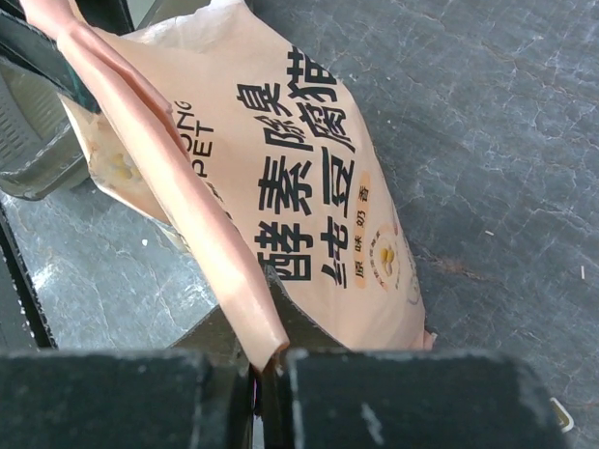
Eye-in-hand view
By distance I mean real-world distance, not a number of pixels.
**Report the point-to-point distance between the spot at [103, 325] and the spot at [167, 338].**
The estimated distance from the spot at [167, 338] to the spot at [103, 325] is 80 millimetres.

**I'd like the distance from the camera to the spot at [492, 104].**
Along the camera's viewing axis, the spot at [492, 104] is 355 millimetres out.

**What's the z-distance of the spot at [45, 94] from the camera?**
The spot at [45, 94] lies at roughly 424 millimetres from the camera.

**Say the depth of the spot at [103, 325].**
The camera depth at the spot at [103, 325] is 417 millimetres.

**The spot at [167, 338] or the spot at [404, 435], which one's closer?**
Looking at the spot at [404, 435] and the spot at [167, 338], the camera sits closer to the spot at [404, 435].

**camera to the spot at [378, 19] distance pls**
The image puts the spot at [378, 19] at a depth of 400 millimetres.

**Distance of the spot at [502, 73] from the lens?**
Looking through the camera, the spot at [502, 73] is about 358 millimetres away.

